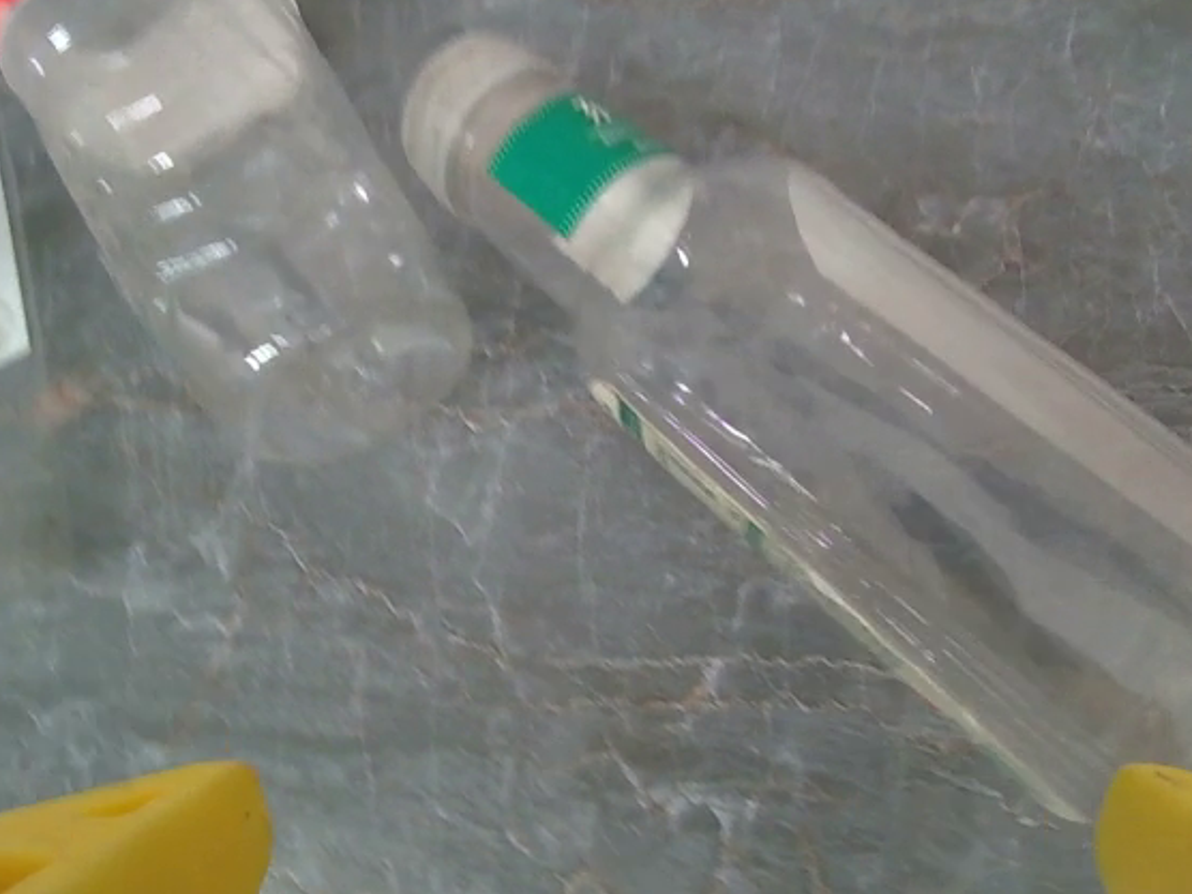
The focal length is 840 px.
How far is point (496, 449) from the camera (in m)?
0.212
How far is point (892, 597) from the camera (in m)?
0.137
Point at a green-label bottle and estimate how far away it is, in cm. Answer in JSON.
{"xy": [929, 496], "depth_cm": 13.5}
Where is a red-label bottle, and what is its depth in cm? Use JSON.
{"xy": [221, 194], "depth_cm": 16.8}
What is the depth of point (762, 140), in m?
0.218
